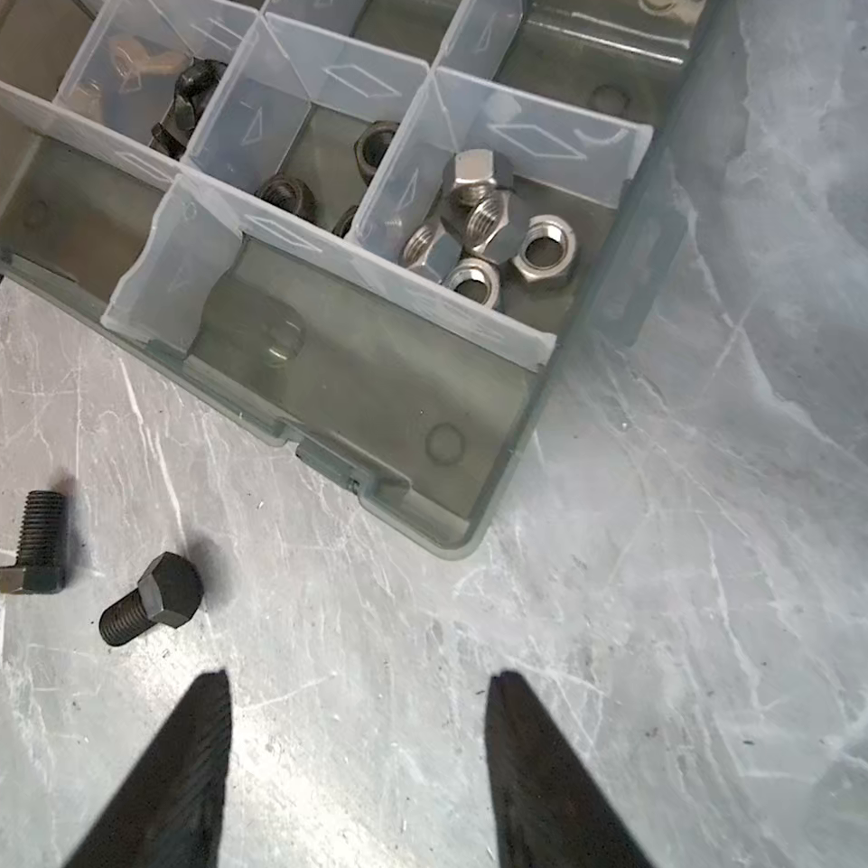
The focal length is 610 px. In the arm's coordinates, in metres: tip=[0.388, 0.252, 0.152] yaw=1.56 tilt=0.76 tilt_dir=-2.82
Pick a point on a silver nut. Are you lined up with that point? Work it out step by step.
Silver nut: pixel (542, 262)
Where the gripper would land, going straight down: (461, 597)
Offset right in the image ≈ 0.037 m
Offset up in the image ≈ 0.114 m
Image right, in the arm's axes = (cos(yaw), sin(yaw)) = (cos(1.56), sin(1.56)) = (0.011, 1.000)
Image up, in the arm's axes = (-sin(yaw), cos(yaw)) = (-1.000, 0.011)
Move = offset right · image right + offset up · image up = 0.037 · (0.011, 1.000) + 0.114 · (-1.000, 0.011) = (-0.114, 0.038) m
New position = tip + move = (0.388, 0.252) + (-0.114, 0.038) = (0.274, 0.290) m
Distance to move = √((-0.114)² + 0.038²) = 0.120 m
Lined up (within 0.02 m)? 0.120 ≥ 0.02, so no
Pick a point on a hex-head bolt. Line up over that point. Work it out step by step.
Hex-head bolt: pixel (163, 601)
Where the gripper would land, going straight down: (461, 597)
Offset right in the image ≈ -0.109 m
Offset up in the image ≈ -0.001 m
Image right, in the arm's axes = (cos(yaw), sin(yaw)) = (cos(1.56), sin(1.56)) = (0.011, 1.000)
Image up, in the arm's axes = (-sin(yaw), cos(yaw)) = (-1.000, 0.011)
Move = offset right · image right + offset up · image up = -0.109 · (0.011, 1.000) + (-0.001) · (-1.000, 0.011) = (0.000, -0.109) m
New position = tip + move = (0.388, 0.252) + (0.000, -0.109) = (0.388, 0.143) m
Distance to move = √(0.000² + (-0.109)²) = 0.109 m
Lined up before the move (within 0.02 m)? 0.109 ≥ 0.02, so no
